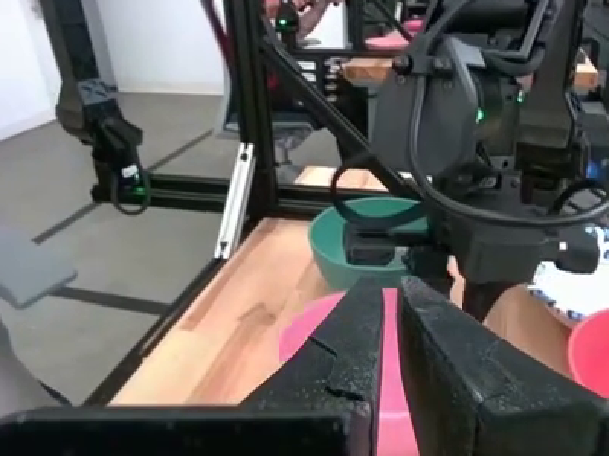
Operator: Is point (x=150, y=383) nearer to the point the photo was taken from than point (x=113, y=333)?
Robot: yes
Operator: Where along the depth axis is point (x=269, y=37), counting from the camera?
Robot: around 2.0 ft
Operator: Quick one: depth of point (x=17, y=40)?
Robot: around 14.0 ft
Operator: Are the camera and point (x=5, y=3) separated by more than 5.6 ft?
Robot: yes
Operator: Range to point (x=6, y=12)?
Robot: around 13.7 ft
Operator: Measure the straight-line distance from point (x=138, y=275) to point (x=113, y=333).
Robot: around 1.3 ft
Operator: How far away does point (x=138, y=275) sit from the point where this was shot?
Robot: around 7.5 ft
